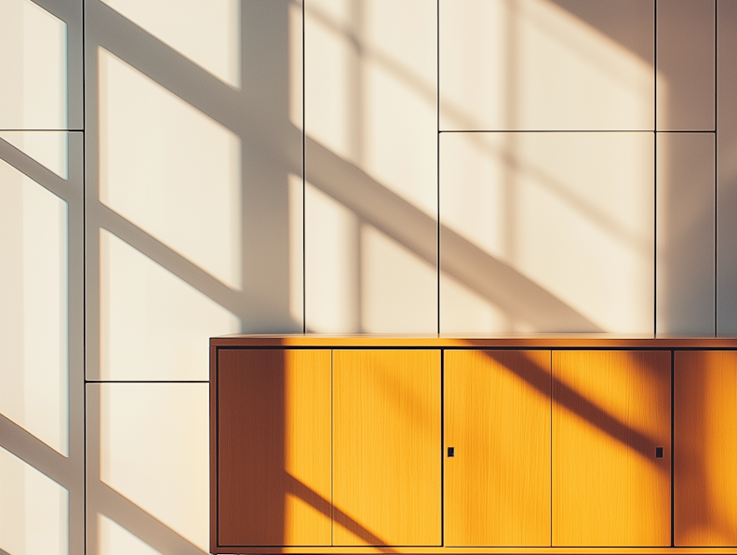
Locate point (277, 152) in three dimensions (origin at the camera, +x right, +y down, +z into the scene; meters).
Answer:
(-0.43, -0.60, 5.39)

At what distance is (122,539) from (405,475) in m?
1.56

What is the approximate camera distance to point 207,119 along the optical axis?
5.41 metres

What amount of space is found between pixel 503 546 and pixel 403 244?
151cm

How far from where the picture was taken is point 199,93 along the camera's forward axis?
5427 millimetres

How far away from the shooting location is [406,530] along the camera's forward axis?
4713 millimetres

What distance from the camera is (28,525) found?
544 centimetres

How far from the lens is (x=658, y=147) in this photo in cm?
527

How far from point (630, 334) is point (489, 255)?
30.5 inches

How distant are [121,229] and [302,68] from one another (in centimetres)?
117

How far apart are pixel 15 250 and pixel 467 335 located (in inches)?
88.1

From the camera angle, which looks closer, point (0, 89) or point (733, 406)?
point (733, 406)

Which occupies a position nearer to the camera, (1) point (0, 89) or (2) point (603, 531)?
(2) point (603, 531)

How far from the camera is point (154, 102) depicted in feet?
17.8

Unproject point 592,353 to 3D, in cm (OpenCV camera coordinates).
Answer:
(96, 33, 470)

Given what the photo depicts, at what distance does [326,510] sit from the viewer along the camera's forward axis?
4731mm

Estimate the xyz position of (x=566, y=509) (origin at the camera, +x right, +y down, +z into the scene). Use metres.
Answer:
(0.84, 0.99, 4.66)

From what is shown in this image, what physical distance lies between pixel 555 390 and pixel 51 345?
2.45m

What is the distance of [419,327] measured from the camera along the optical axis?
5.32 meters

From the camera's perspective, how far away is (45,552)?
5439 millimetres
